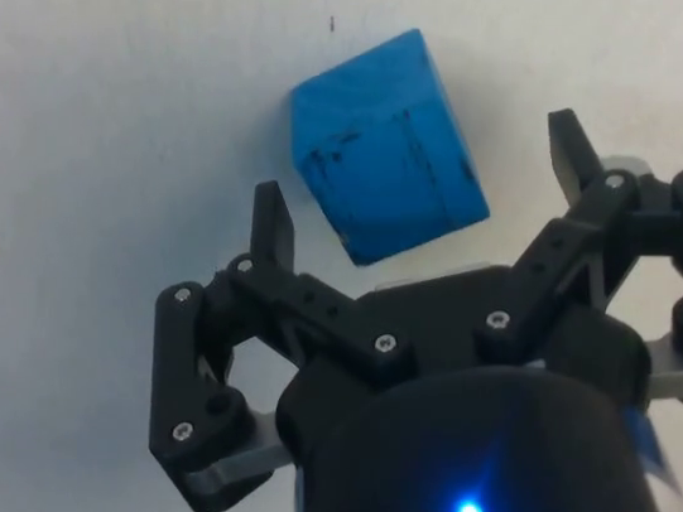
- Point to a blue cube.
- (386, 146)
